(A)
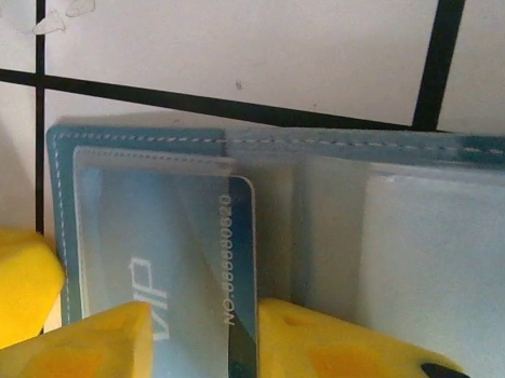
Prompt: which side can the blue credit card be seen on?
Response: left

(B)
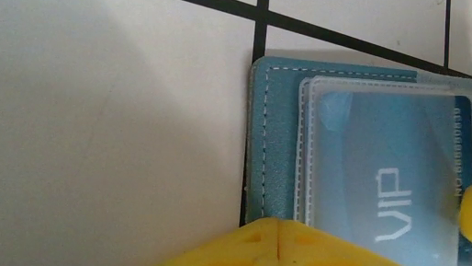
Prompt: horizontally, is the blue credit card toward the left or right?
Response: right

